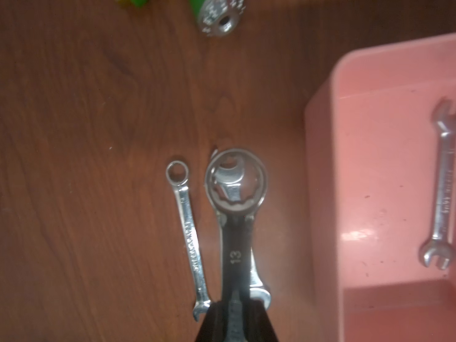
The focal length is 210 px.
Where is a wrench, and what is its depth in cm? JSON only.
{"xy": [449, 124], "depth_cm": 18.4}
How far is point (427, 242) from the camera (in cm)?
21.0
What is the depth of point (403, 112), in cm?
18.5
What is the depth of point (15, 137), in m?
0.210
